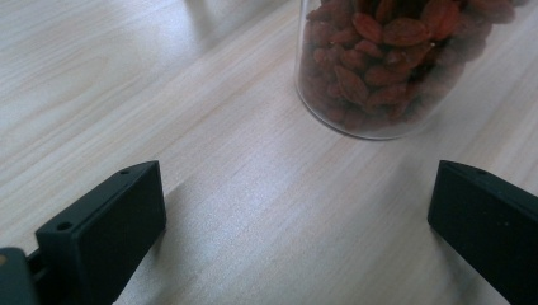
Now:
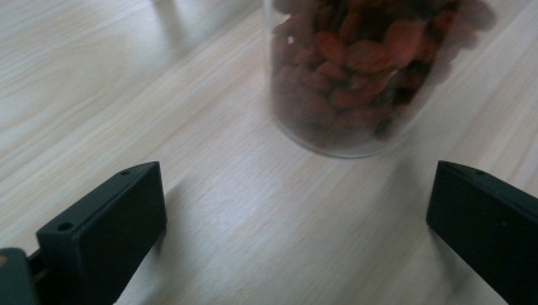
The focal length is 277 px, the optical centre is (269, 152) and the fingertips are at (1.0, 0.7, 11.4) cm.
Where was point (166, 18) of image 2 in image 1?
[198, 10]
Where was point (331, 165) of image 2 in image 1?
[359, 147]
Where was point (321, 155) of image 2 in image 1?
[350, 137]
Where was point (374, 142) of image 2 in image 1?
[403, 124]
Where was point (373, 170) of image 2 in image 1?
[398, 154]
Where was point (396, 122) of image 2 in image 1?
[425, 103]
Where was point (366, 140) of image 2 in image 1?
[395, 120]
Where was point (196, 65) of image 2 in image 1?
[227, 53]
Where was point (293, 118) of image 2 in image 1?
[325, 99]
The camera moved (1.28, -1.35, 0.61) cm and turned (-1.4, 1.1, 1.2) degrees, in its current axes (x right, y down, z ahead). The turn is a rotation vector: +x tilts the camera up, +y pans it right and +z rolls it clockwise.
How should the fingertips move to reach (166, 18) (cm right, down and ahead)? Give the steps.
Match in image 1: (198, 10)
Lens distortion: small
Without the rotation = (198, 10) rotated by (1.4, -1.1, -1.2) degrees = (188, 2)
Shift in x = 188 - 166 = 22 px
Pixels from centre = 188 - 269 = -81 px
Depth = (focal length × move right - pixels from centre × move ahead) / shift = (277 × 1.28 - (-81) × 0.61) / 22 = (354.56 - (-49.41)) / 22 = 403.97 / 22 = 18.4 cm
Right of the camera = (x - centre x) × depth / focal length = (166 - 269) × 18.4 / 277 = -6.8 cm
Down from the camera = (y - centre y) × depth / focal length = (18 - 152) × 18.4 / 277 = -8.9 cm
From the fingertips = (right, down, depth) - fingertips = (-6.8, -8.9, 18.4) - (1.0, 0.7, 11.4) = (-7.8, -9.6, 7.0) cm
Between the fingers? no
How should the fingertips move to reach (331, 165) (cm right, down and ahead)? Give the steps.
Match in image 1: (359, 147)
Lens distortion: small
Without the rotation = (359, 147) rotated by (1.4, -1.1, -1.2) degrees = (353, 138)
Shift in y = 138 - 165 = -27 px
Pixels from centre = 138 - 152 = -14 px
Depth = (focal length × move down - pixels from centre × move ahead) / shift = (277 × (-1.35) - (-14) × 0.61) / (-27) = (-373.95 - (-8.54)) / (-27) = -365.41 / (-27) = 13.5 cm
Right of the camera = (x - centre x) × depth / focal length = (331 - 269) × 13.5 / 277 = 3.0 cm
Down from the camera = (y - centre y) × depth / focal length = (165 - 152) × 13.5 / 277 = 0.6 cm
From the fingertips = (right, down, depth) - fingertips = (3.0, 0.6, 13.5) - (1.0, 0.7, 11.4) = (2.0, -0.1, 2.1) cm
Between the fingers? no
